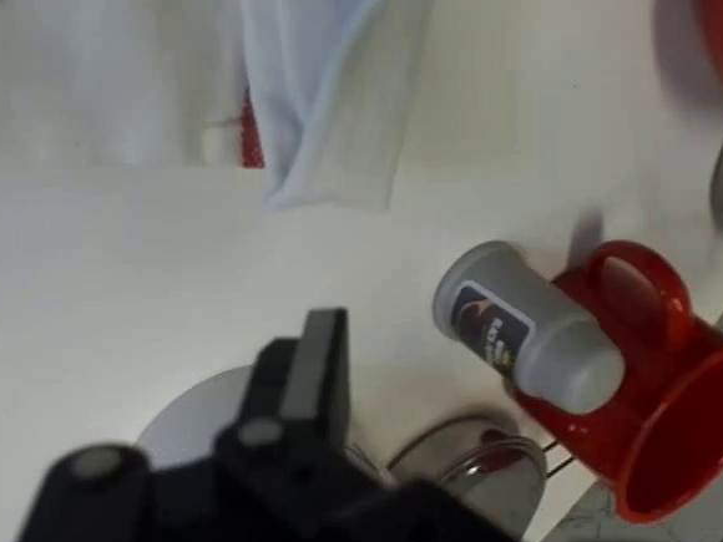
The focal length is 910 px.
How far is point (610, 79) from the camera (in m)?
0.371
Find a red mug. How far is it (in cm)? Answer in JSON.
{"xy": [678, 386], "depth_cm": 36.9}
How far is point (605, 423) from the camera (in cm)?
37.3
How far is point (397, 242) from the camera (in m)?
0.339
